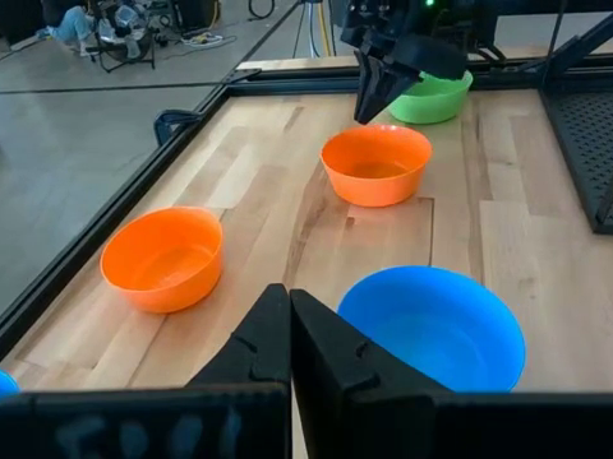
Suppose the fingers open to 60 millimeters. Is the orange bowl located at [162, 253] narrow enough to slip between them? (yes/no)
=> no
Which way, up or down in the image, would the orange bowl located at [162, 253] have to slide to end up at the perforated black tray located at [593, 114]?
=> up
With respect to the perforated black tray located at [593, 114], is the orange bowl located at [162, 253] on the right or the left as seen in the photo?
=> left
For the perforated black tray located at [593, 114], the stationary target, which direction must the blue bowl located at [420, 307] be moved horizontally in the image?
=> right
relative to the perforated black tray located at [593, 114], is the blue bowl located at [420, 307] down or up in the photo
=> down
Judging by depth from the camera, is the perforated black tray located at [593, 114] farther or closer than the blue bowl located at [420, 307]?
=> farther
